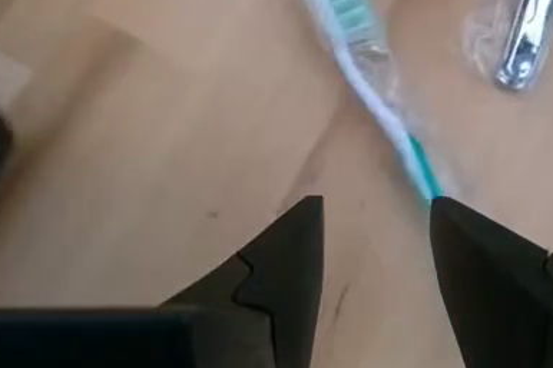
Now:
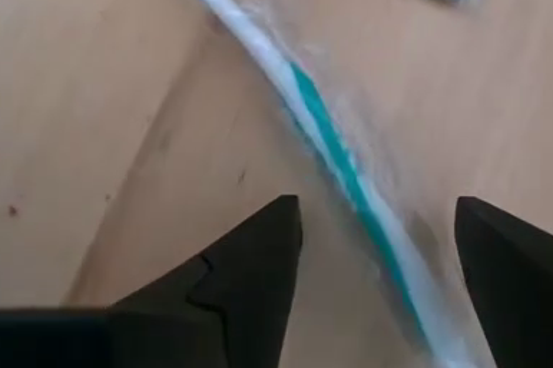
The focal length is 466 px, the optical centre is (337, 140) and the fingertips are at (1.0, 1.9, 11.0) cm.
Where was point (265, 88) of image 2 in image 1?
[386, 145]
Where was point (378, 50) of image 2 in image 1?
[464, 125]
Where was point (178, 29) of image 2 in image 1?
[325, 100]
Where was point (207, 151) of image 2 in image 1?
[341, 186]
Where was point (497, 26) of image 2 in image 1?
[547, 110]
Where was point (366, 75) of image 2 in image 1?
[455, 142]
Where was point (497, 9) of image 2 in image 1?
[549, 98]
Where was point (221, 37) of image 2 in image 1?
[354, 109]
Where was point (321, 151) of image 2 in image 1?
[424, 195]
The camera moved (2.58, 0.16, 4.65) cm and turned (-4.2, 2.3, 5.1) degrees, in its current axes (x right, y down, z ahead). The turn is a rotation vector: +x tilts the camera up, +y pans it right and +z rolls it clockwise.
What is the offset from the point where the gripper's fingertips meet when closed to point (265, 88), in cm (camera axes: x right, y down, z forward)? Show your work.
In image 1: (386, 145)
Lens distortion: small
Corrected for the turn = (386, 145) rotated by (4.2, -2.3, -5.1) degrees = (366, 107)
Shift in x = 366 - 265 = 101 px
Pixels from centre = 366 - 337 = 29 px
Depth = (focal length * move right - pixels from centre * move ahead) / shift = (466 * 2.58 - 29 * 4.65) / 101 = (1202.28 - 134.85) / 101 = 1067.43 / 101 = 10.6 cm
Right of the camera = (x - centre x) * depth / focal length = (265 - 337) * 10.6 / 466 = -1.6 cm
Down from the camera = (y - centre y) * depth / focal length = (88 - 140) * 10.6 / 466 = -1.2 cm
From the fingertips = (right, down, depth) - fingertips = (-1.6, -1.2, 10.6) - (1.0, 1.9, 11.0) = (-2.6, -3.1, -0.4) cm
Between the fingers? no
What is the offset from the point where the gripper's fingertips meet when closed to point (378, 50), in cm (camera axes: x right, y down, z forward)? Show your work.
In image 1: (464, 125)
Lens distortion: small
Corrected for the turn = (464, 125) rotated by (4.2, -2.3, -5.1) degrees = (441, 81)
Shift in x = 441 - 378 = 63 px
Pixels from centre = 441 - 337 = 104 px
Depth = (focal length * move right - pixels from centre * move ahead) / shift = (466 * 2.58 - 104 * 4.65) / 63 = (1202.28 - 483.6) / 63 = 718.68 / 63 = 11.4 cm
Right of the camera = (x - centre x) * depth / focal length = (378 - 337) * 11.4 / 466 = 1.0 cm
Down from the camera = (y - centre y) * depth / focal length = (50 - 140) * 11.4 / 466 = -2.2 cm
From the fingertips = (right, down, depth) - fingertips = (1.0, -2.2, 11.4) - (1.0, 1.9, 11.0) = (0.0, -4.1, 0.4) cm
Between the fingers? no
